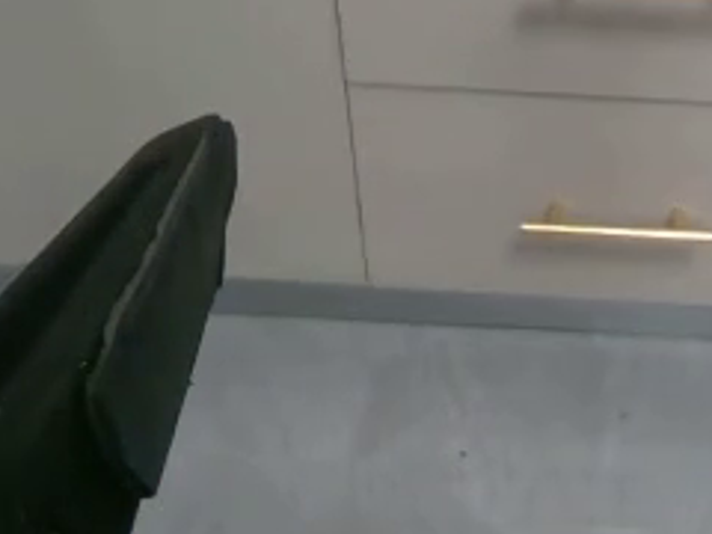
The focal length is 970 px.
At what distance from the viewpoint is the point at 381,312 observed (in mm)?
847

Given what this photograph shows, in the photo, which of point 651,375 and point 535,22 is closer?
point 535,22

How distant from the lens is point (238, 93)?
64.3 cm

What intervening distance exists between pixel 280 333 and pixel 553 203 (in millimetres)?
292

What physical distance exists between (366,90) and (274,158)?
0.303ft

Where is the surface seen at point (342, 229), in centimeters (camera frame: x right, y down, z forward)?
(-0.7, -2.8, 71.9)

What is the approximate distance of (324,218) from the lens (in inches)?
28.02

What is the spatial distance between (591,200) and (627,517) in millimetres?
246

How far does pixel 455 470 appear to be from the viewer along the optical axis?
76.0 centimetres

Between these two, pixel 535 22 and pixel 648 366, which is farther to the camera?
pixel 648 366

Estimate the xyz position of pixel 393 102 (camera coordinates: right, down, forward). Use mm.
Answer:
(25, -106, 625)

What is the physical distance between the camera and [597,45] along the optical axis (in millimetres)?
563

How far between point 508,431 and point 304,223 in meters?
0.231

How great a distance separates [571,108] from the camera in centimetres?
60.0

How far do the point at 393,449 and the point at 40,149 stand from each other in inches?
13.25

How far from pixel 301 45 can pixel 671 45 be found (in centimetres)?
22.8

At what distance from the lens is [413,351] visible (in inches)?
32.54

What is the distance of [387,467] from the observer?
0.769 m

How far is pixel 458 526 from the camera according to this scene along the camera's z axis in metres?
0.735

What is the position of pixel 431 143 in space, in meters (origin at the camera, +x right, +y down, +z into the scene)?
(0.051, -0.082, 0.644)
